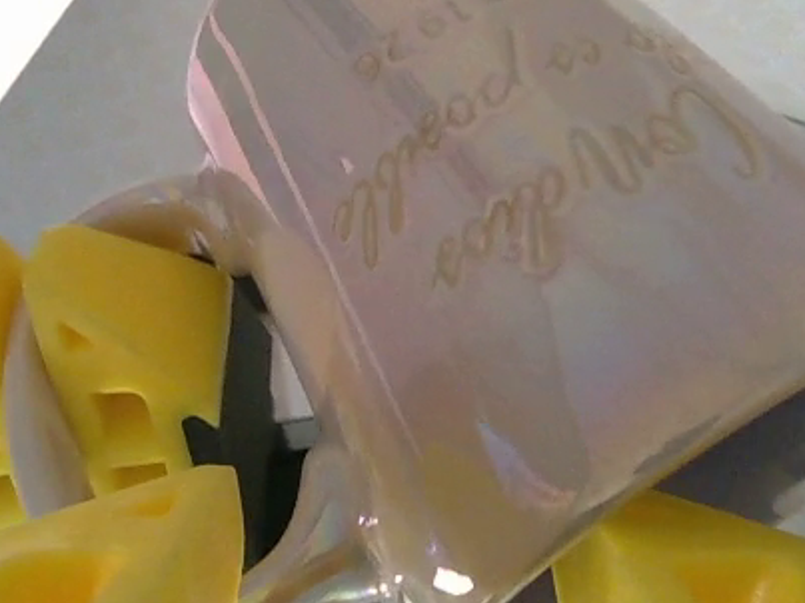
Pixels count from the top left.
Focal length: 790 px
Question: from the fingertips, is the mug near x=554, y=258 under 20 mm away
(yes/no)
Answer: No.

